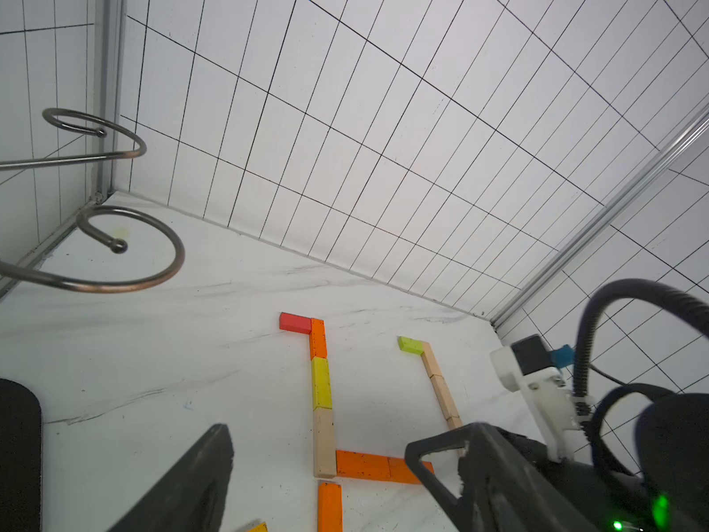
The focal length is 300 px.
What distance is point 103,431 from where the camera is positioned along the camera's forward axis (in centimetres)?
32.6

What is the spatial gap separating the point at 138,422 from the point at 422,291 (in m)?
0.764

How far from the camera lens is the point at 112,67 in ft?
1.632

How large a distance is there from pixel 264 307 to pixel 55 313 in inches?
11.65

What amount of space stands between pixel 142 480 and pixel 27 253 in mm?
383

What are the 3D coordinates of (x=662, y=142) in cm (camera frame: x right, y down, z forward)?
(74.9, -28.1, 75.8)

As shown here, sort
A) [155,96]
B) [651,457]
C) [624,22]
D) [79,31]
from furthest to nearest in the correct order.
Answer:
[624,22] → [155,96] → [79,31] → [651,457]

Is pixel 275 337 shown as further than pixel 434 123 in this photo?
No

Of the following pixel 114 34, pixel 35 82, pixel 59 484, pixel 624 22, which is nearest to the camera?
pixel 59 484

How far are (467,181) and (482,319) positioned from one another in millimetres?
465

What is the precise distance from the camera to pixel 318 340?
0.561 metres

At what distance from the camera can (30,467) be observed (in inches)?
10.53

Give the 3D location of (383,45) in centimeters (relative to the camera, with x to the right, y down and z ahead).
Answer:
(5.3, -38.0, 55.7)

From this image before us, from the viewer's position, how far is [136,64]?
1.689 feet

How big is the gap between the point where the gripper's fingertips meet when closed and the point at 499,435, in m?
0.046

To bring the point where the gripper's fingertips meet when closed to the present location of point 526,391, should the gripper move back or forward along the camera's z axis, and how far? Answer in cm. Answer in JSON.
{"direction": "forward", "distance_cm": 15.1}

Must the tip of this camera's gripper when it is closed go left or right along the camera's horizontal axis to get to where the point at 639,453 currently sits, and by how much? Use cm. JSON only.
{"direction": "right", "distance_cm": 13.9}

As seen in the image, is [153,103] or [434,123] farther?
[434,123]

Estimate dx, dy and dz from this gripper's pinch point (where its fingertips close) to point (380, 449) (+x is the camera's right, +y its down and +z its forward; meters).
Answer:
(0.046, 0.231, 0.396)

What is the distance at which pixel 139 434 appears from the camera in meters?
0.341

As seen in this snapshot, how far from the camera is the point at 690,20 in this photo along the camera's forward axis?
1.998 feet

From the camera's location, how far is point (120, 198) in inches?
22.92

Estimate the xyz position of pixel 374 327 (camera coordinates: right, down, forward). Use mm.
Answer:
(46, 137, 703)

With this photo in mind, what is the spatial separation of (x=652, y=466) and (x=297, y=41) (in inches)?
25.59

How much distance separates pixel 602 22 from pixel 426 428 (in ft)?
2.611

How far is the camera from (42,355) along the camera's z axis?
13.55 inches

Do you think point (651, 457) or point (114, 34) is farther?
point (114, 34)
